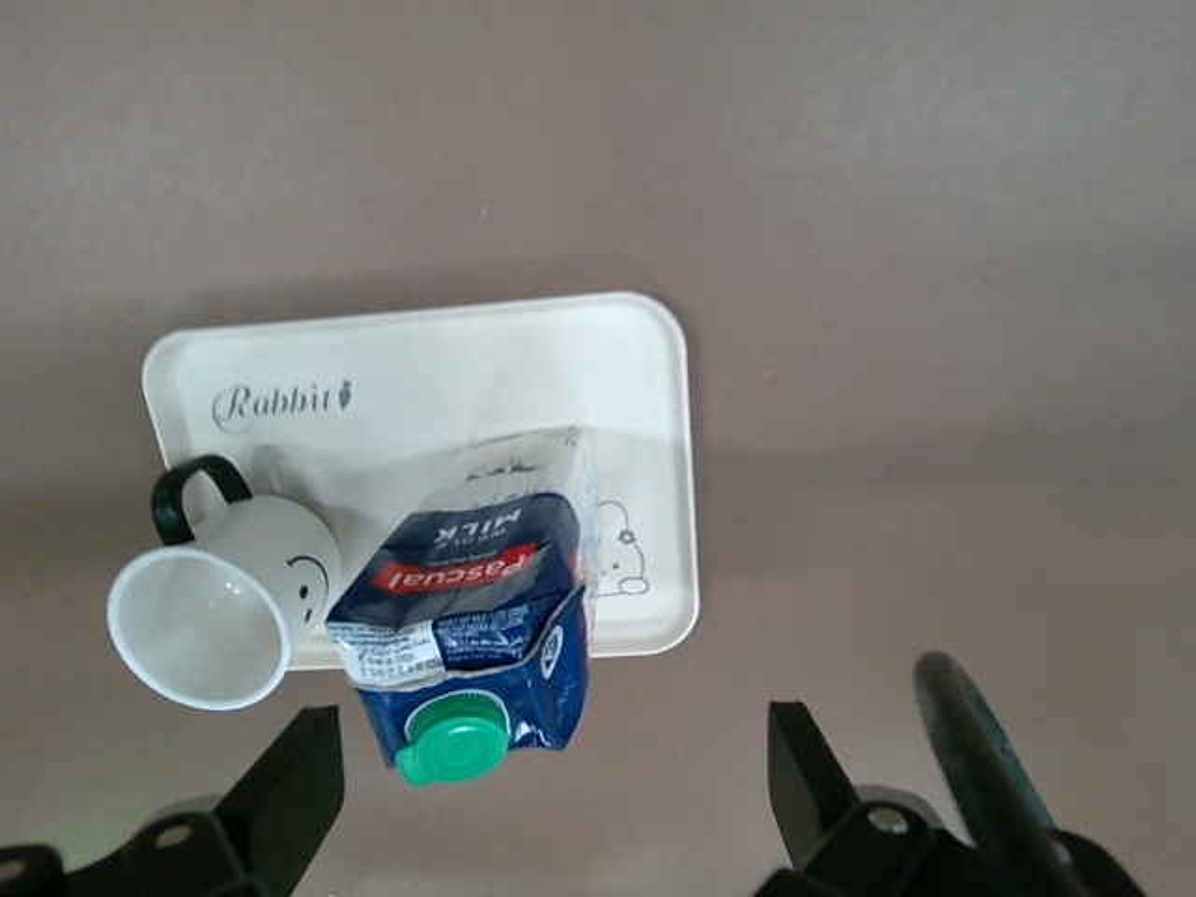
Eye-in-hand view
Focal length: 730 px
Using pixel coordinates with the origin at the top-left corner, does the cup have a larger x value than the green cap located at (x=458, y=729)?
no

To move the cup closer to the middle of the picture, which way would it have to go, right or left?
right

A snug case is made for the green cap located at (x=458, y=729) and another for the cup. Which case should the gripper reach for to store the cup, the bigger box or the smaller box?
the bigger box

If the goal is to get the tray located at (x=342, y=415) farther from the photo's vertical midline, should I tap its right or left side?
right

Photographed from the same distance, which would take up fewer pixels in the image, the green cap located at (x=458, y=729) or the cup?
the green cap

